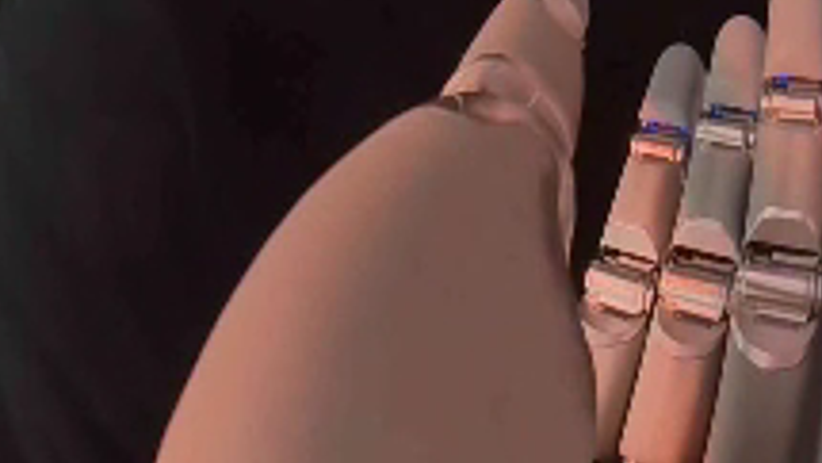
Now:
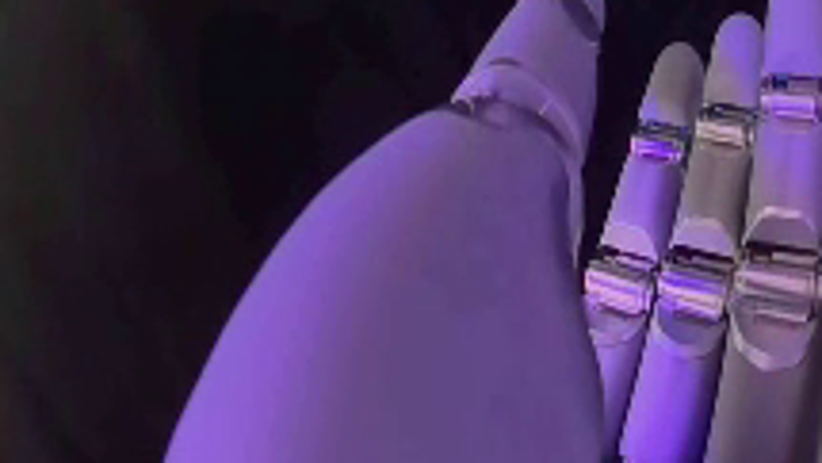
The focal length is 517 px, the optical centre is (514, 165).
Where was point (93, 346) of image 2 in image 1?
[104, 316]
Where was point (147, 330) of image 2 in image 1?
[158, 302]
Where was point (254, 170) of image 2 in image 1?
[268, 147]
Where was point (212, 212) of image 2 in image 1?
[225, 187]
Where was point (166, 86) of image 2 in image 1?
[181, 62]
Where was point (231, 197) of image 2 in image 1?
[245, 173]
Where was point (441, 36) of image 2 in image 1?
[455, 23]
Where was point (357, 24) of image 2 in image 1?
[372, 9]
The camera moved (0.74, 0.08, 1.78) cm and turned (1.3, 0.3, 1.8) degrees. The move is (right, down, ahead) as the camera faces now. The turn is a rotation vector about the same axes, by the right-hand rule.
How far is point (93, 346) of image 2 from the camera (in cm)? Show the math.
Same point in image 1: (104, 316)
Lens distortion: too large to triangulate
Depth by eye ≈ 58.9 cm
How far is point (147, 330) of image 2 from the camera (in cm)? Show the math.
Same point in image 1: (158, 302)
Lens distortion: too large to triangulate
Depth by eye ≈ 58.8 cm
